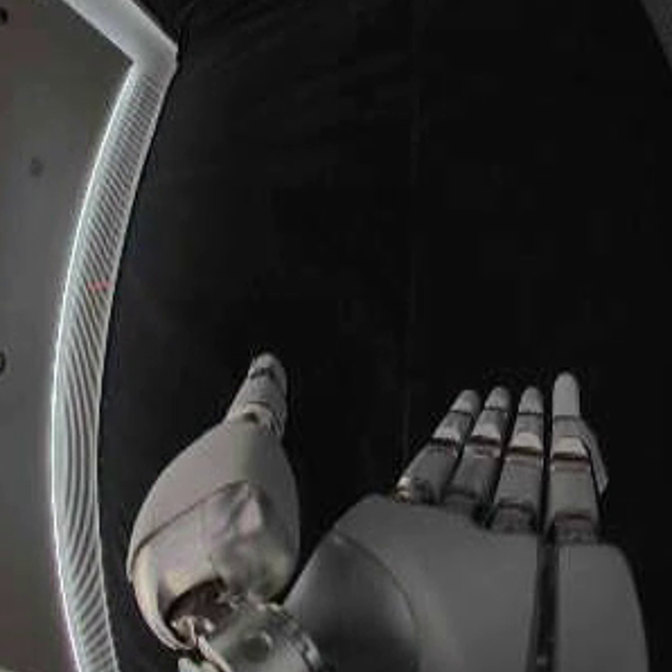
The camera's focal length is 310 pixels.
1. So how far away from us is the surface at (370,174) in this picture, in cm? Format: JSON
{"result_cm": 72.0}
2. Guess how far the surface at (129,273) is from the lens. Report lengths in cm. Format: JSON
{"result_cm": 125.7}
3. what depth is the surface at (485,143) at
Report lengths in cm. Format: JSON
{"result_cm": 58.9}
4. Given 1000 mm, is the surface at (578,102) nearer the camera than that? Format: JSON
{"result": true}
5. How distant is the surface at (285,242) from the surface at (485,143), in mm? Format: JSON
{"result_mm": 538}
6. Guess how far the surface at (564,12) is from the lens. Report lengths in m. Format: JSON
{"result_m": 0.487}
